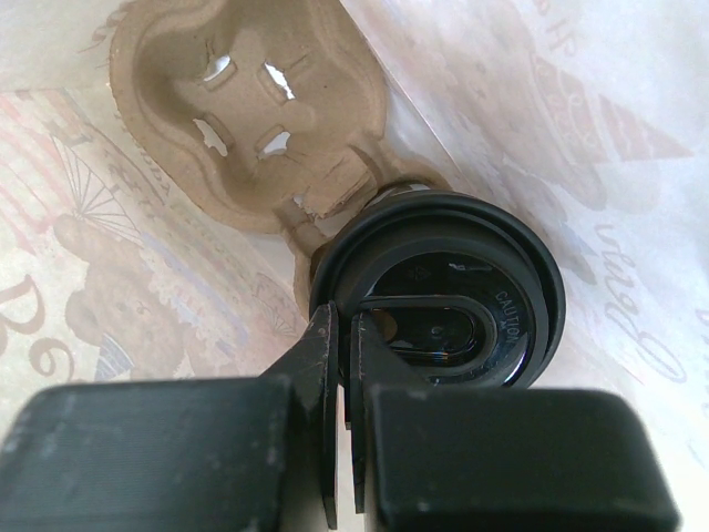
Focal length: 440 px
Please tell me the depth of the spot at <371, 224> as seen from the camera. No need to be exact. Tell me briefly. Estimated at 6 inches.
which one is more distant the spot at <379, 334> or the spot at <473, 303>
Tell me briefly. The spot at <473, 303>, it's more distant.
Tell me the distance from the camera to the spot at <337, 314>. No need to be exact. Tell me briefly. About 5 inches.
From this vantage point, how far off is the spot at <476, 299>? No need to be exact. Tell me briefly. 6 inches, roughly.
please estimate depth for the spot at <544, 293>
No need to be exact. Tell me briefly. Looks like 6 inches.
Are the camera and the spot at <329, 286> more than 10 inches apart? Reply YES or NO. NO.
